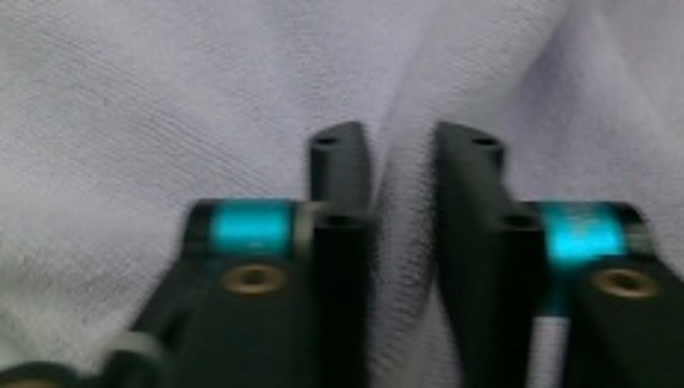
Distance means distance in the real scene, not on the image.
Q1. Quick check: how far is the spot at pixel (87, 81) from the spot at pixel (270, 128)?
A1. 0.043 m.

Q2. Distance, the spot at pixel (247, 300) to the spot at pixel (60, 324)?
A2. 0.044 m.

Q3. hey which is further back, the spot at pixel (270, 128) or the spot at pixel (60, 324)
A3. The spot at pixel (270, 128).

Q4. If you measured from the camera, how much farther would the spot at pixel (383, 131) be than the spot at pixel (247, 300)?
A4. 0.054 m.

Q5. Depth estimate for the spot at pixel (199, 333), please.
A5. 0.063 m.

